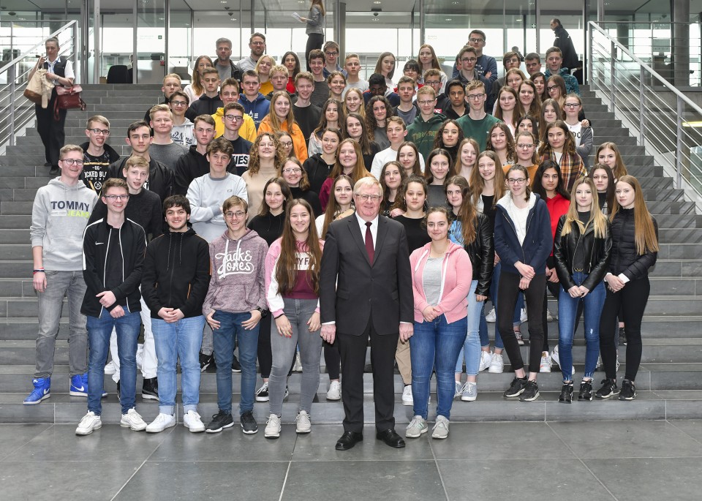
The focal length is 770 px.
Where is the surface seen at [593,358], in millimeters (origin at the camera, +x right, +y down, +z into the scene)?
(1968, 879, 6227)

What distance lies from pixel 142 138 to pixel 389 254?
2580mm

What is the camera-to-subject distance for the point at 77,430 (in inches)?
225

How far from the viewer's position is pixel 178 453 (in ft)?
17.5

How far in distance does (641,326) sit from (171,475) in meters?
4.69

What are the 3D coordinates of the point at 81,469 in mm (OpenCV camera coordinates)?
(-1763, 1436, 5020)

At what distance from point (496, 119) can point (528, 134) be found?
39.6 inches

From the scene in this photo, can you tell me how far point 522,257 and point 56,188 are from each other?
12.6 feet

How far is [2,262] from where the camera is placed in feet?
26.2

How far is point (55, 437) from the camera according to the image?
573 cm

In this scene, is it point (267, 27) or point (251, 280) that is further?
point (267, 27)

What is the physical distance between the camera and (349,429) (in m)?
5.51

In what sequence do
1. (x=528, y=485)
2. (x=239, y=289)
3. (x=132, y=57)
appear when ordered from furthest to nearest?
(x=132, y=57)
(x=239, y=289)
(x=528, y=485)

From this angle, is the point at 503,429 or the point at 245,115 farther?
the point at 245,115

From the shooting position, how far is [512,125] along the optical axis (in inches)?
330

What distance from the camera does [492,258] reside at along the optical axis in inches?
247

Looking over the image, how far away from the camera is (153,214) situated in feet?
20.6

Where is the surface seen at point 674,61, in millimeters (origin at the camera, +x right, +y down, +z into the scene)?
(5497, -3218, 13031)

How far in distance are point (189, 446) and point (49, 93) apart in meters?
5.92

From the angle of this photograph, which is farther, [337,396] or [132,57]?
[132,57]

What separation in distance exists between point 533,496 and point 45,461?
3.21m

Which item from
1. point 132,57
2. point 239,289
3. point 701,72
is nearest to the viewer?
point 239,289

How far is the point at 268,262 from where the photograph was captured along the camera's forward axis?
5750 millimetres
